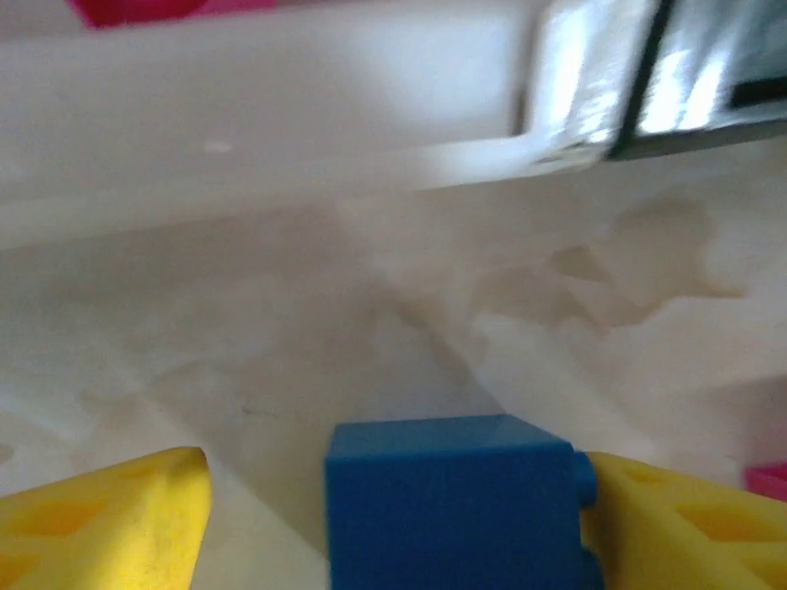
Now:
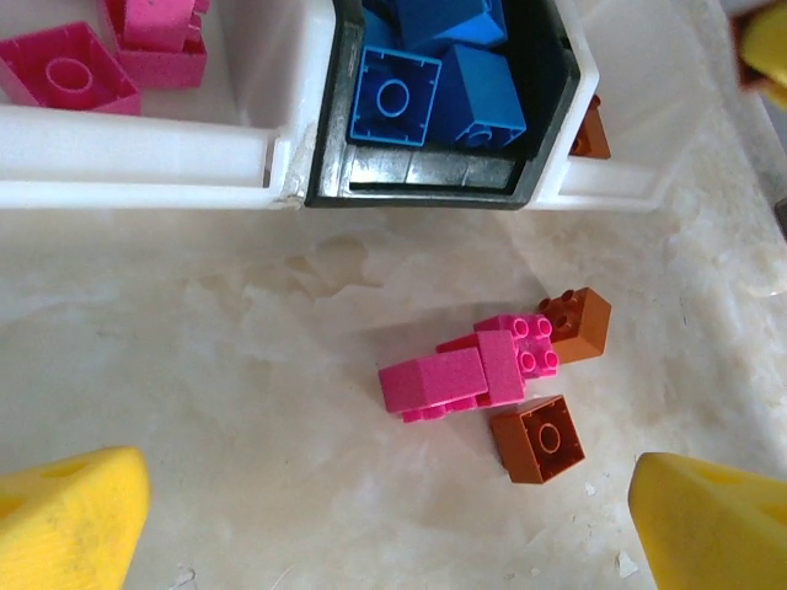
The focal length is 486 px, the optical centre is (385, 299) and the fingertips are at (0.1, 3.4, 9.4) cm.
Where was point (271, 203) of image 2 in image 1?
[527, 166]
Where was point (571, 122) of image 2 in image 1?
out of view
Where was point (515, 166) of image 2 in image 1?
out of view
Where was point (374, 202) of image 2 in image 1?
[764, 129]
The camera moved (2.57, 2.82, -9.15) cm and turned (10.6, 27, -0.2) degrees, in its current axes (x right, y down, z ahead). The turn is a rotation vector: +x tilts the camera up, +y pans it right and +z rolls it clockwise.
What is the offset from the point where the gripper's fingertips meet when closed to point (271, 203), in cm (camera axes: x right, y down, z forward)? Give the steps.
Match in image 1: (527, 166)
Lens distortion: small
Corrected for the turn = (527, 166) rotated by (-10.6, -27, 0.2) degrees = (292, 263)
Parallax in y = 263 - 203 = 60 px
Pixels from centre = 263 - 299 = -36 px
Depth = (focal length × move down - pixels from centre × move ahead) / parallax = (486 × 2.82 - (-36) × (-9.15)) / 60 = (1370.52 - 329.4) / 60 = 1041.12 / 60 = 17.4 cm
Right of the camera = (x - centre x) × depth / focal length = (271 - 385) × 17.4 / 486 = -4.1 cm
Down from the camera = (y - centre y) × depth / focal length = (203 - 299) × 17.4 / 486 = -3.4 cm
Offset = (right, down, depth) - fingertips = (-4.1, -3.4, 17.4) - (0.1, 3.4, 9.4) = (-4.2, -6.8, 8.0) cm
Between the fingers? no
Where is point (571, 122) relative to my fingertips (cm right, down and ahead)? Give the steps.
Match in image 1: out of view, so can't triangulate
Depth ≈ 22.6 cm
Right of the camera = (x - centre x) × depth / focal length = (571 - 385) × 22.6 / 486 = 8.6 cm
Down from the camera = (y - centre y) × depth / focal length = (122 - 299) × 22.6 / 486 = -8.2 cm
Offset = (right, down, depth) - fingertips = (8.6, -8.2, 22.6) - (0.1, 3.4, 9.4) = (8.5, -11.6, 13.2) cm
Between the fingers? no
